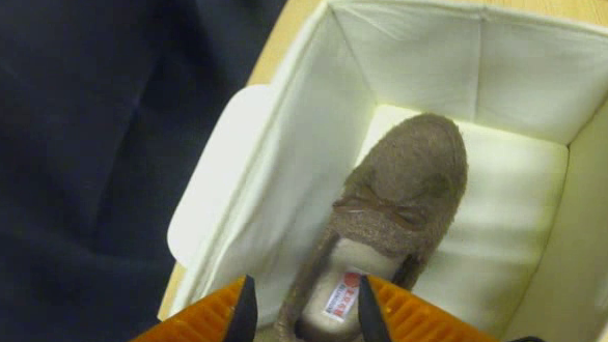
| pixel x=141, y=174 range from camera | 65.4cm |
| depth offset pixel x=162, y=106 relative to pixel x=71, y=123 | 14.7cm |
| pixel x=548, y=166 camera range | 24.5cm |
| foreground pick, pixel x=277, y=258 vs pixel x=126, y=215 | pixel x=277, y=258 |
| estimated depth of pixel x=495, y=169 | 26.7cm |
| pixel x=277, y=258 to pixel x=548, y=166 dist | 24.5cm |
